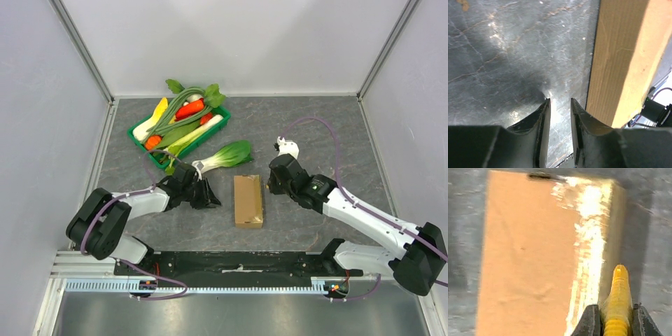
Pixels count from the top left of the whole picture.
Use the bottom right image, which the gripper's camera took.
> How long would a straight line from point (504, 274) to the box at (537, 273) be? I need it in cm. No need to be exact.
3 cm
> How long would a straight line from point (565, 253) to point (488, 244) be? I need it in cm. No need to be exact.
6 cm
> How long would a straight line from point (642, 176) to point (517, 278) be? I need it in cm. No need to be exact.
13 cm
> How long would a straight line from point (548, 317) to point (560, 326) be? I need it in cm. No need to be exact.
1 cm
